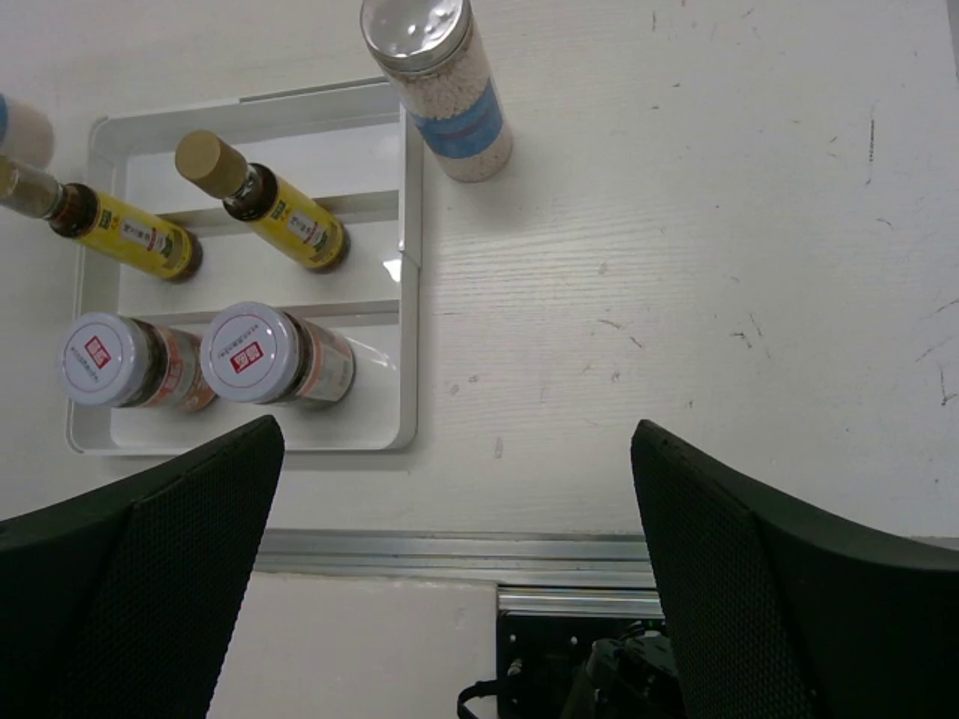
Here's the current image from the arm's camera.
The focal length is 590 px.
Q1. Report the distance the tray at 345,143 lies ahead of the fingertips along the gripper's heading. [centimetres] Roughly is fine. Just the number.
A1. 35

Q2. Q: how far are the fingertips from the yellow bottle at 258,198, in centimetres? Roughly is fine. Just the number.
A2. 26

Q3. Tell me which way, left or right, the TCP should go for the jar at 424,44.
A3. left

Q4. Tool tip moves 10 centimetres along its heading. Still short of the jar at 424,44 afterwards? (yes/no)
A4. yes

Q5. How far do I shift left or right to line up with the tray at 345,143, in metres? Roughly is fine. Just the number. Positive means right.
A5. -0.10

